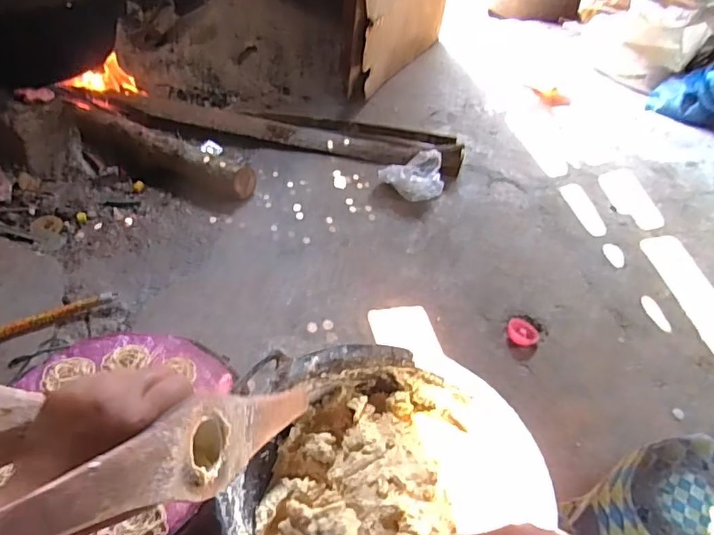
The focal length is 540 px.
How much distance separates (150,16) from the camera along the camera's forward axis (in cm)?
180.3

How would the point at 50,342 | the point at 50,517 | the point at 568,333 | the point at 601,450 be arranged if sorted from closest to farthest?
the point at 50,517 → the point at 601,450 → the point at 50,342 → the point at 568,333

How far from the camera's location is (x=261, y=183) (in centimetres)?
142.8

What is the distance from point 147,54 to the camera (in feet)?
5.699

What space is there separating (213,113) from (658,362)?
130.8 cm

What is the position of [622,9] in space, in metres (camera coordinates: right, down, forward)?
(0.987, -0.961, 2.124)

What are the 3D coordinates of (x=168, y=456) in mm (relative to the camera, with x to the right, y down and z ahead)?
(-109, 109, 300)

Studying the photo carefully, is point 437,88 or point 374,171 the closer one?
point 374,171

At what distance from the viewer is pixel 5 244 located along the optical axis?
1202mm

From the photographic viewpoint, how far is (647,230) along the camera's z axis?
1.423 m

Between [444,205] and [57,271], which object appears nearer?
[57,271]

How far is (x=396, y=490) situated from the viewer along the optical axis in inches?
28.56

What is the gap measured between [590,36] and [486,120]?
75.9 centimetres

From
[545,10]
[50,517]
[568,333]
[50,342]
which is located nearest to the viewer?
[50,517]

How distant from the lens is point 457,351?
1050 mm

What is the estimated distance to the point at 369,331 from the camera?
3.560 feet

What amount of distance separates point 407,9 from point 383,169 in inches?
26.60

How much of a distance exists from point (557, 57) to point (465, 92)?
506 mm

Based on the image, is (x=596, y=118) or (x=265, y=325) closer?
(x=265, y=325)

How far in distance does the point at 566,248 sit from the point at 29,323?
1208 mm

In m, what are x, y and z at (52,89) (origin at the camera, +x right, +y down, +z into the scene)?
(-0.785, -0.458, 1.369)

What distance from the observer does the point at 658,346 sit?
1.152 meters

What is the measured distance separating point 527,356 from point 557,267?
11.85 inches
